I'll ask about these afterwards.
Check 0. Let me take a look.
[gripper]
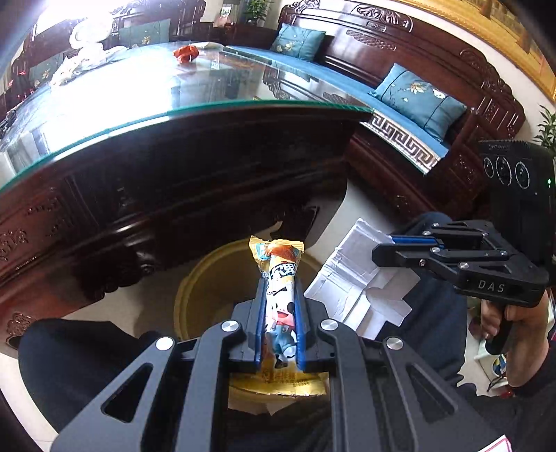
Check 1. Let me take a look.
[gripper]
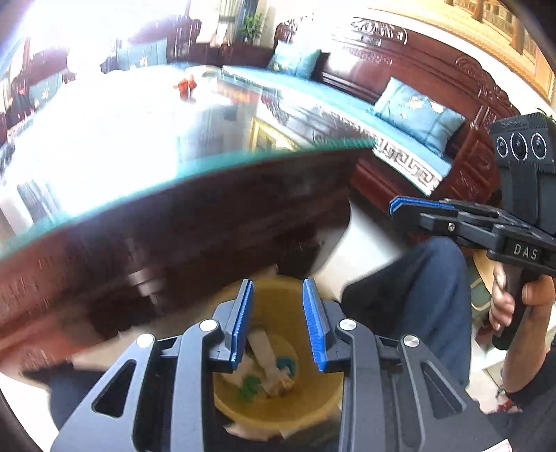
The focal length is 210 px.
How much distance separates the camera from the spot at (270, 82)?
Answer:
about 40.0 inches
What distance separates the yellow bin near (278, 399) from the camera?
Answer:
about 16.4 inches
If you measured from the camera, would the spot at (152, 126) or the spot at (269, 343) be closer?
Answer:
the spot at (152, 126)
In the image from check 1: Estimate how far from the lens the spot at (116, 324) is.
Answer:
about 9.7 inches
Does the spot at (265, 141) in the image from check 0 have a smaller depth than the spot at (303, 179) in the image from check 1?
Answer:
yes
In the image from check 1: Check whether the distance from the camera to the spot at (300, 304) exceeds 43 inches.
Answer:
no
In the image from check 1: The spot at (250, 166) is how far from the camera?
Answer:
about 8.9 inches
